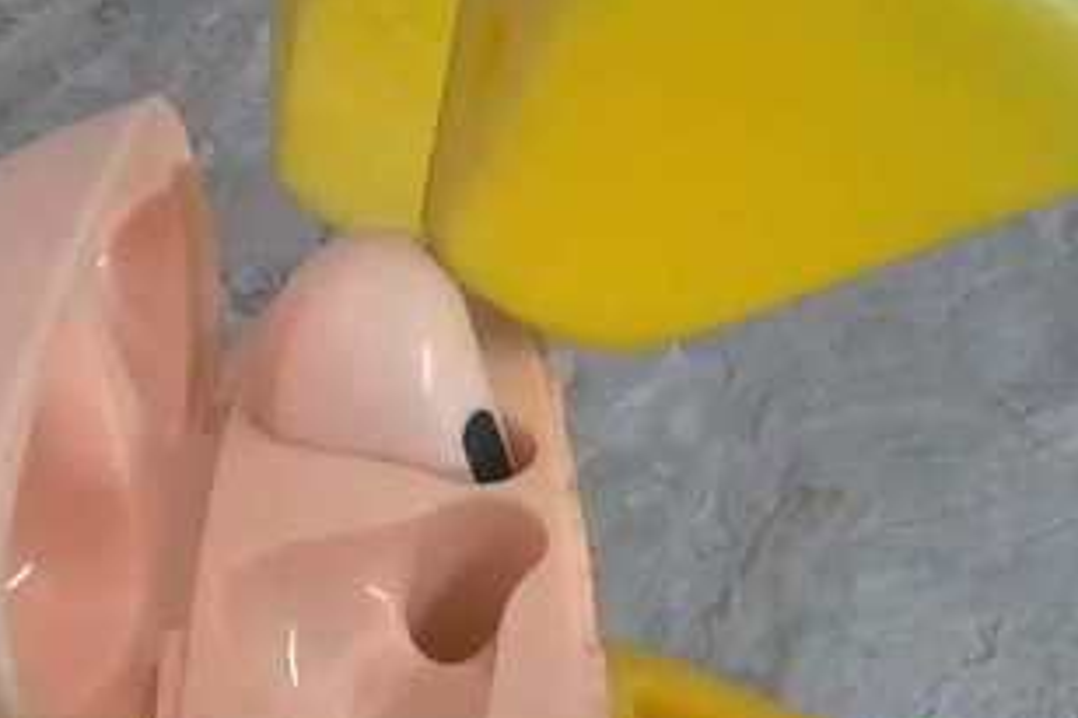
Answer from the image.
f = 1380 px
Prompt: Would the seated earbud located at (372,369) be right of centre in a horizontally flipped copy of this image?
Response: yes

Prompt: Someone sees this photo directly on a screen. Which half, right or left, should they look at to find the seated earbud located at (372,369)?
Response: left

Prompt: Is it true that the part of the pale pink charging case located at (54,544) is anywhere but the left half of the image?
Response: no

